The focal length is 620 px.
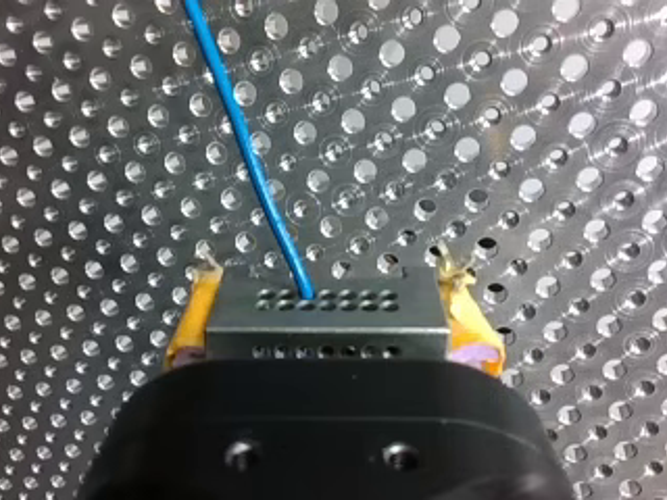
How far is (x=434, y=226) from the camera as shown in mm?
250

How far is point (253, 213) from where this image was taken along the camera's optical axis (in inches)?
10.51

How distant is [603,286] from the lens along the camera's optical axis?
243 mm

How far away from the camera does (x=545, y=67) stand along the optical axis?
219 millimetres

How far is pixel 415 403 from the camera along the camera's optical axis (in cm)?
8.3

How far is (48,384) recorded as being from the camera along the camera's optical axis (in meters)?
0.34

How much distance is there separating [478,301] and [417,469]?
192 mm

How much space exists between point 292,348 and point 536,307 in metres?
0.17

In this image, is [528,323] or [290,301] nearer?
[290,301]

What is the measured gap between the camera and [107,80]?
26.3 cm

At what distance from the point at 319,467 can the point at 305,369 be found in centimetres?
1.9

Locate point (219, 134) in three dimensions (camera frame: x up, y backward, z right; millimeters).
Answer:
(48, -258, -47)

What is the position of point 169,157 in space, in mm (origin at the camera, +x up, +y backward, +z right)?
(40, -267, -70)

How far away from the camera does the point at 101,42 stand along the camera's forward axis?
10.08 inches

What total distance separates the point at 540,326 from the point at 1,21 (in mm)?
258

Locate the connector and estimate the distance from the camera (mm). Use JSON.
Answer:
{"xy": [328, 326], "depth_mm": 111}

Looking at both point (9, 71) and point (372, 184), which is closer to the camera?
point (372, 184)

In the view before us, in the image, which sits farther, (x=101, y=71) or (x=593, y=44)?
(x=101, y=71)
